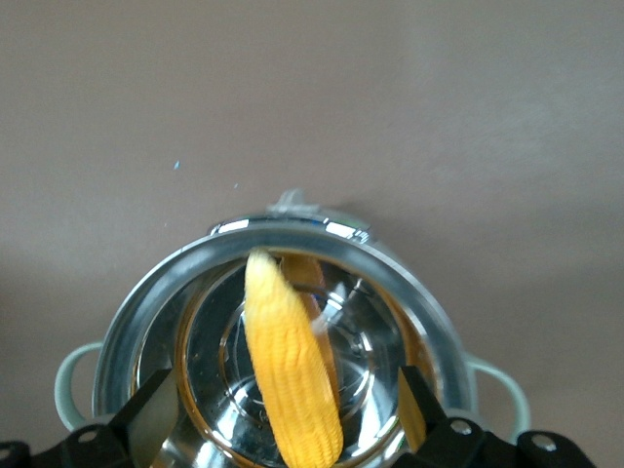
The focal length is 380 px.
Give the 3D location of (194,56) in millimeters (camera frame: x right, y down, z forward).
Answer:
(-116, -173, 361)

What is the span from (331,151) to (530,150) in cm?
17.6

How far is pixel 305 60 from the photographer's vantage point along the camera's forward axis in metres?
0.348

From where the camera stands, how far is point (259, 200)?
0.360 m

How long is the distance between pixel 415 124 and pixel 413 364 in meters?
0.215

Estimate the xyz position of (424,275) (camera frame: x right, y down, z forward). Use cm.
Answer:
(10.0, 3.6, 34.1)

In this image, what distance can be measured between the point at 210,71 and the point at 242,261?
9.22 inches

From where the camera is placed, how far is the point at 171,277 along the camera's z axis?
19.9cm

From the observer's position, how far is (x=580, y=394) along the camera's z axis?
1.087 feet

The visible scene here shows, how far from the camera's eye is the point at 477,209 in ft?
1.098

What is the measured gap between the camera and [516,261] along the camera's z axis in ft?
1.093

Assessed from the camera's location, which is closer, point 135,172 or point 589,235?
point 589,235

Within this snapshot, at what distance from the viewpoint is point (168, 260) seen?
7.65 inches

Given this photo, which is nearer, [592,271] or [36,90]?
[592,271]

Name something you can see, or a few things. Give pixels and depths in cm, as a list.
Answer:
- corn (288, 380): 19.2 cm

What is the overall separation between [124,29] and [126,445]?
0.392m

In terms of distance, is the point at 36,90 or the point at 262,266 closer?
the point at 262,266

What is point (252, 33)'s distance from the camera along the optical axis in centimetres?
35.4
